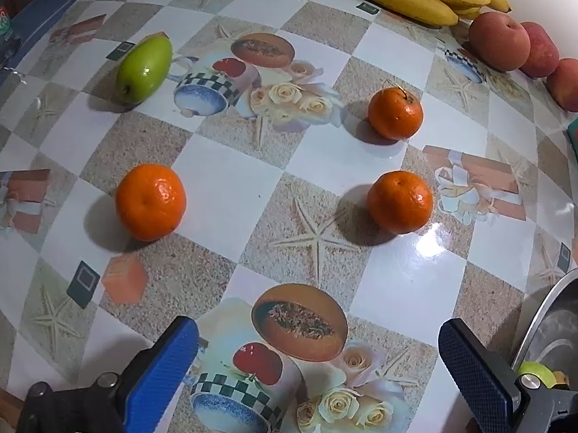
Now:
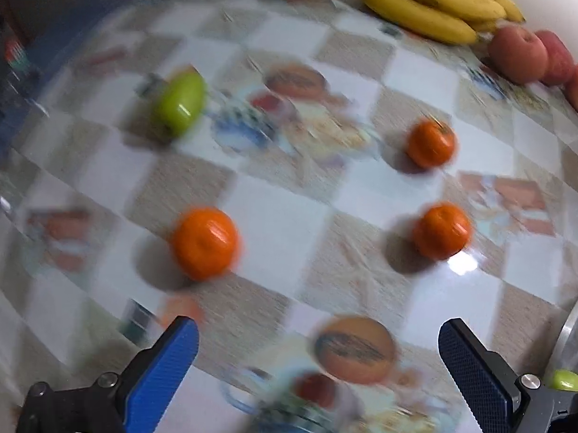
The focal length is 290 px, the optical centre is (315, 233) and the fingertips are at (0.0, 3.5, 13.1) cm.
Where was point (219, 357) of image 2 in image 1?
[159, 322]
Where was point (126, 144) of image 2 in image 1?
[92, 107]
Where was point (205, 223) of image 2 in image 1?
[151, 180]
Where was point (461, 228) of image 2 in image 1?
[420, 198]
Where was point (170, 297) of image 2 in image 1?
[115, 257]
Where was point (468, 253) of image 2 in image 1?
[430, 228]
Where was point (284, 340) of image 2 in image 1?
[227, 307]
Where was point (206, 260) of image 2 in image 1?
[149, 217]
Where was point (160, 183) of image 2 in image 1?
[117, 143]
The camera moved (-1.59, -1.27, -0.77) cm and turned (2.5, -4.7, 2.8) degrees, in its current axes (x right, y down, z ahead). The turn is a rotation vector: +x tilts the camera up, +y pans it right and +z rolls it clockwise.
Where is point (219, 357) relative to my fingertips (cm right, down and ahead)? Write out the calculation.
In image 1: (159, 322)
Lens distortion: too large to triangulate
Depth by eye ≈ 15.0 cm
Right of the camera ≈ -5.6 cm
Down from the camera ≈ 7.2 cm
From the fingertips = (right, down, depth) − fingertips = (-5.6, 7.2, 15.0) − (0.0, 3.5, 13.1) = (-5.6, 3.7, 1.9) cm
Between the fingers? no
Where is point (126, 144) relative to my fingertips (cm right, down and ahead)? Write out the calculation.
In image 1: (92, 107)
Lens distortion: too large to triangulate
Depth by eye ≈ 18.8 cm
Right of the camera ≈ -15.2 cm
Down from the camera ≈ -7.1 cm
From the fingertips = (right, down, depth) − fingertips = (-15.2, -7.1, 18.8) − (0.0, 3.5, 13.1) = (-15.2, -10.6, 5.7) cm
Between the fingers? no
